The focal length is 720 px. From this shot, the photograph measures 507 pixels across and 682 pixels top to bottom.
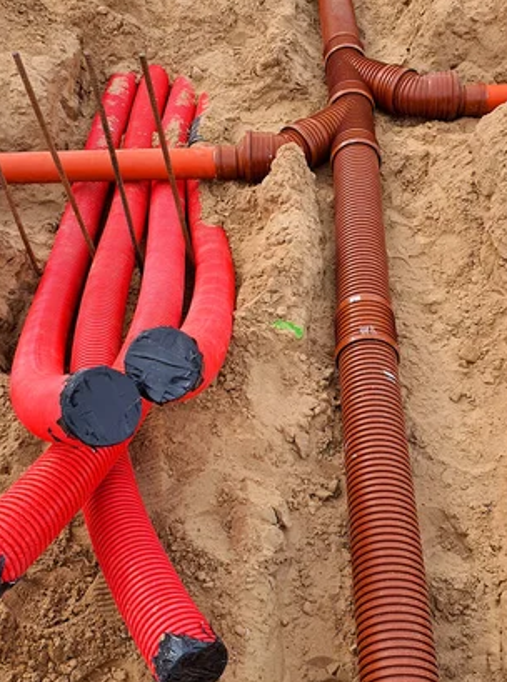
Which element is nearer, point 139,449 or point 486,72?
point 139,449

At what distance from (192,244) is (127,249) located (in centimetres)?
34

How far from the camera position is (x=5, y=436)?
9.81 feet

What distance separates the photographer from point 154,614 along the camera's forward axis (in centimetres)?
212

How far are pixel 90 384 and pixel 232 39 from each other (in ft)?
12.1

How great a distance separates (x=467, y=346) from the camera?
3427 millimetres

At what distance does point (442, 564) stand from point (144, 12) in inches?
171

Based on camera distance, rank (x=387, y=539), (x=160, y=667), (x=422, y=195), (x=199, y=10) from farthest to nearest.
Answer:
(x=199, y=10) → (x=422, y=195) → (x=387, y=539) → (x=160, y=667)

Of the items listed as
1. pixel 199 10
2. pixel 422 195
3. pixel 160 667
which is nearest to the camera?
pixel 160 667

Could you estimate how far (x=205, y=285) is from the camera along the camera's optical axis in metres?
3.29

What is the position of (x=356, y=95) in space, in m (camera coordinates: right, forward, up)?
(0.63, 4.43, 1.51)

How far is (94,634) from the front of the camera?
8.15 feet

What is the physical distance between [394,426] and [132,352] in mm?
1208

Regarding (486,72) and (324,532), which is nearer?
(324,532)

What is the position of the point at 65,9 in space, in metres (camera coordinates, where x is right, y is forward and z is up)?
(-1.28, 4.97, 2.27)

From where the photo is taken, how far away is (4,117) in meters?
4.24

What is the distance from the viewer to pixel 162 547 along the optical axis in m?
2.52

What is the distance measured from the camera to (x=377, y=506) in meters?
2.77

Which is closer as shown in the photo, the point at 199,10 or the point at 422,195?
the point at 422,195

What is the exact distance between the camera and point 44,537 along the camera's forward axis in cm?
225

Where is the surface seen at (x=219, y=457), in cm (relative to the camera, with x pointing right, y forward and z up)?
(-14, 289, -47)

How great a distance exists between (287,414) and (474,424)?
2.79 ft

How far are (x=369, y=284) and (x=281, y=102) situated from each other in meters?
1.79
